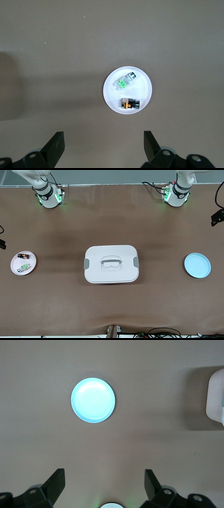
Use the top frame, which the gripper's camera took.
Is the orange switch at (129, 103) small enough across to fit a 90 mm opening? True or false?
True
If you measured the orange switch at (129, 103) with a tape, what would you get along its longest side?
Roughly 65 mm
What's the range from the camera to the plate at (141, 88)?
Roughly 521 mm
